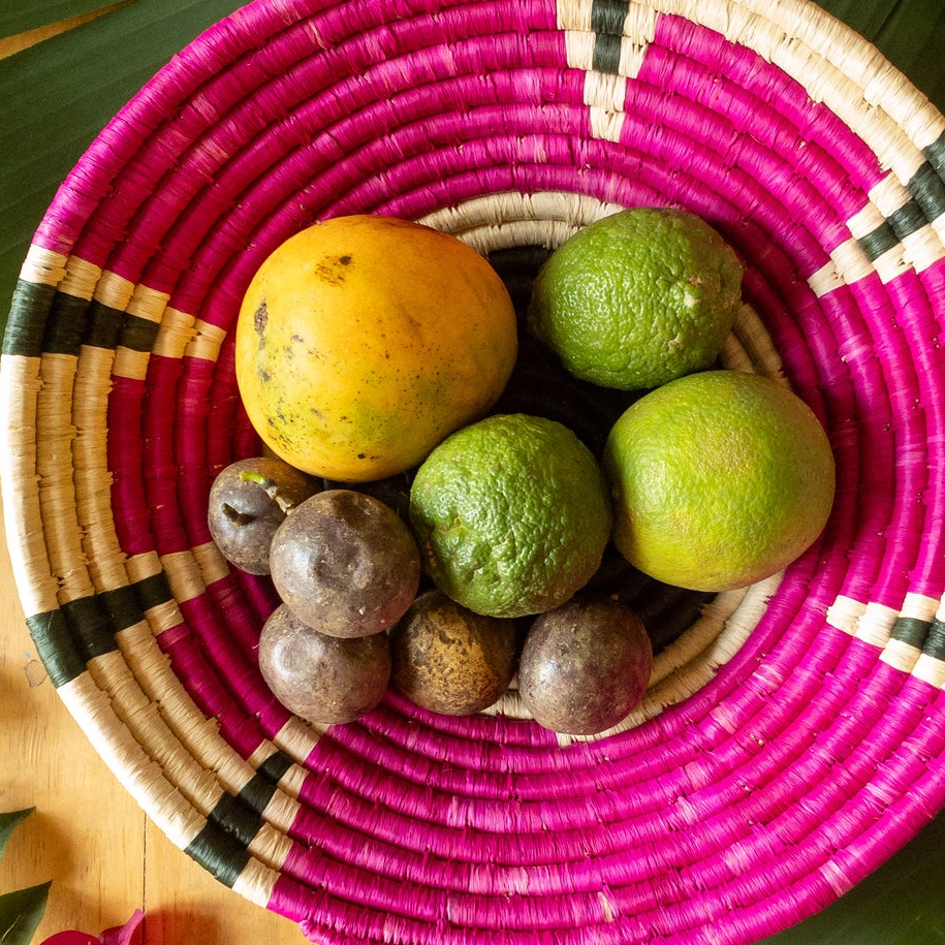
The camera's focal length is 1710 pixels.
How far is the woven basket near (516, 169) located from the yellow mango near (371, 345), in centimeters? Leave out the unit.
11.0
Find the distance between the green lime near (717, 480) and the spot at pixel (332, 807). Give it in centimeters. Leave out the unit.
16.6
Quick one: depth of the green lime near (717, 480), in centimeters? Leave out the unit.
47.7
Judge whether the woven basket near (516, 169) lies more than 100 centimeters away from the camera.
Nope.
